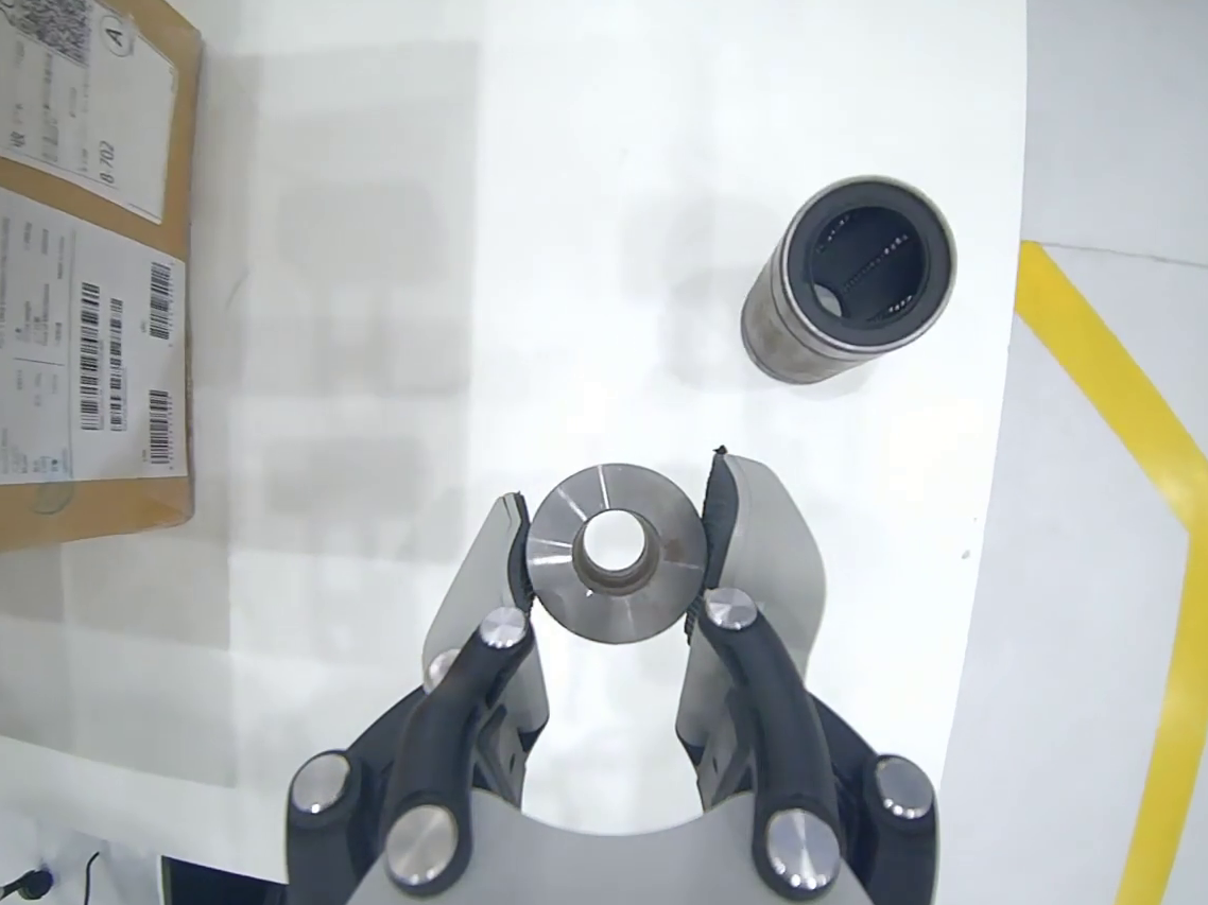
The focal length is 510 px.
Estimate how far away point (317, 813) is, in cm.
6.7
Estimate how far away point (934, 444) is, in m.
0.21
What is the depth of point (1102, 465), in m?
0.78
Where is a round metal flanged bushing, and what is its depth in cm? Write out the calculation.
Pixel: (602, 605)
Opposite edges: (616, 464), (616, 643)
Size in the image = 643 - 464 = 179 px
Actual size ~ 4.0 cm
Distance = focal length * actual size / size in the image = 510 * 4.0 / 179 = 11.4 cm
